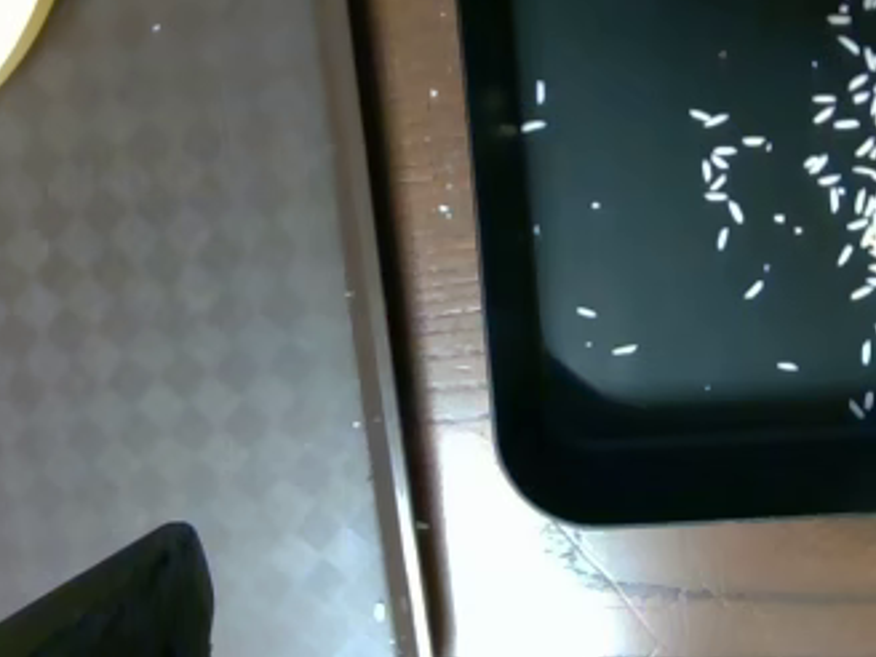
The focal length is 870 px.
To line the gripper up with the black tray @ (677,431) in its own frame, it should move 0.04 meters to the right and 0.08 meters down.
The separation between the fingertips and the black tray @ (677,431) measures 0.17 meters.
